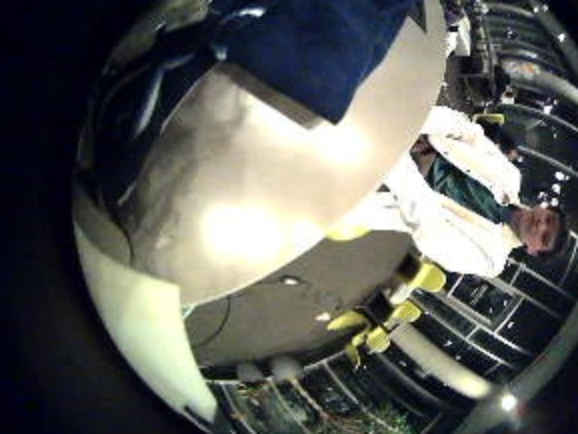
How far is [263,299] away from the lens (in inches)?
52.19

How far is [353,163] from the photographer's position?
4.71 inches

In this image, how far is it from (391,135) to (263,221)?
5.93 inches

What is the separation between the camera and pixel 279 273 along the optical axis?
122.9 centimetres

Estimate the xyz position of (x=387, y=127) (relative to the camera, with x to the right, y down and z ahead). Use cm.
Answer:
(9.3, -9.0, 11.0)

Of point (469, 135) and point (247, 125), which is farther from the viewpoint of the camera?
point (469, 135)

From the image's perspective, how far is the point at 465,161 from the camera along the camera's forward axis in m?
0.233

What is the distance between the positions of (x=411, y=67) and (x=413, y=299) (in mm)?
4010

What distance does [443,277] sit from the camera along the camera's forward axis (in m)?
1.522

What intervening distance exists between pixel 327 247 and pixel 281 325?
117.1 centimetres

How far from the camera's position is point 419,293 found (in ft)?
7.828

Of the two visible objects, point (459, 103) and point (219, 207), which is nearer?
point (219, 207)

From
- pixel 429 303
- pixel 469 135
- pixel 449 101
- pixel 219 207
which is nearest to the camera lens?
pixel 219 207

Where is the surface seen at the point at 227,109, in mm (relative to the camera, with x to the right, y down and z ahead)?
(-43, -62, 79)

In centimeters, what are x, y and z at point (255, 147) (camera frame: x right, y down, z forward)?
(-2.4, -4.4, 9.5)

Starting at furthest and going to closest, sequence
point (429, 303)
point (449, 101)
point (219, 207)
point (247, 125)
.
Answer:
point (429, 303) → point (449, 101) → point (219, 207) → point (247, 125)

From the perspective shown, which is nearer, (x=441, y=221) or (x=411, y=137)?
(x=411, y=137)

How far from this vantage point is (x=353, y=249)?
4.513ft

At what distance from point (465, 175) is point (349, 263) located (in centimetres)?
135.5

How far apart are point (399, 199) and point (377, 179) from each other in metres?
0.255

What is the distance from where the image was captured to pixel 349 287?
1.694m

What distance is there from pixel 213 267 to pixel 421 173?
533 millimetres

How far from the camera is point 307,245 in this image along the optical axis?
0.482 ft
